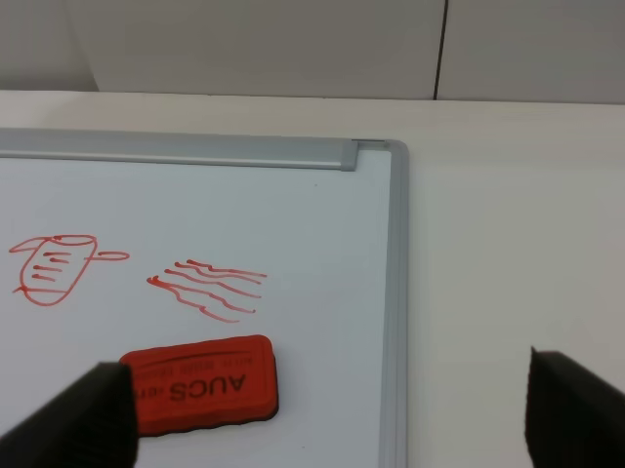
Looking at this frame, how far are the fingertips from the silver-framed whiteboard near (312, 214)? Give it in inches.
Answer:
16.5 inches
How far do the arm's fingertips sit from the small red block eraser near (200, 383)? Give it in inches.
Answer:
11.1 inches
